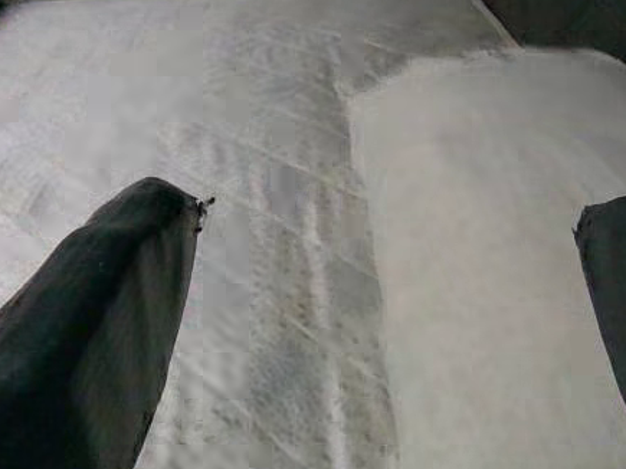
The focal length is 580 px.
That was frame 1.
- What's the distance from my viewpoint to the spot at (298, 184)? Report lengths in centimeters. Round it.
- Judging by eye, the spot at (298, 184) is 73 centimeters from the camera.
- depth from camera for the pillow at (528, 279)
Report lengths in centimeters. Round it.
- The estimated depth of the pillow at (528, 279) from the camera is 37 centimeters.
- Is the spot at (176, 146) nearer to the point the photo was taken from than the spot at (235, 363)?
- no
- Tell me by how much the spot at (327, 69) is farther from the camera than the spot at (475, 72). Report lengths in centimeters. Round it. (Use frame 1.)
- The spot at (327, 69) is farther from the camera than the spot at (475, 72) by 36 centimeters.
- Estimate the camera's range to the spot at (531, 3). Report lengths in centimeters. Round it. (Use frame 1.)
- The spot at (531, 3) is at a depth of 88 centimeters.
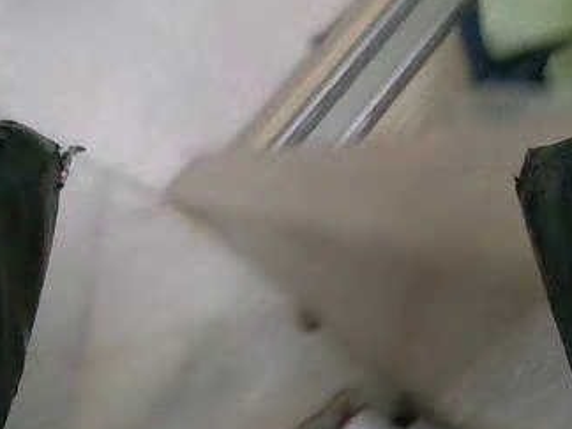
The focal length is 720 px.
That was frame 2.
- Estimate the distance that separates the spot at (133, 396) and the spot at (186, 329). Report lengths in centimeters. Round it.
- The direct distance between the spot at (133, 396) and the spot at (186, 329) works out to 7 centimeters.
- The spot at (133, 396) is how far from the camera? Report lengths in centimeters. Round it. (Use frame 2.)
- The picture puts the spot at (133, 396) at a depth of 65 centimeters.
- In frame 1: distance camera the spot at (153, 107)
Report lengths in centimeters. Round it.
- The spot at (153, 107) appears at a camera distance of 91 centimeters.
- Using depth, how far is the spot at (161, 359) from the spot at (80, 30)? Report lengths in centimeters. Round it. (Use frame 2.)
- The distance of the spot at (161, 359) from the spot at (80, 30) is about 30 centimeters.
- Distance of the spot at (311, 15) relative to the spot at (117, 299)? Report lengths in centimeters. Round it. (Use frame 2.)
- The Euclidean distance from the spot at (117, 299) to the spot at (311, 15) measures 31 centimeters.
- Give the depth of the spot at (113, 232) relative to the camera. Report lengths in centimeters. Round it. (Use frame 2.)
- The distance between the lens and the spot at (113, 232) is 63 centimeters.
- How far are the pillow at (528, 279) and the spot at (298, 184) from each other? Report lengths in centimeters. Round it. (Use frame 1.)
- Taking depth into account, the pillow at (528, 279) and the spot at (298, 184) are 40 centimeters apart.
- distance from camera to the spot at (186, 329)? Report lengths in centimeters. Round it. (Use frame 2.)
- The spot at (186, 329) is at a depth of 66 centimeters.
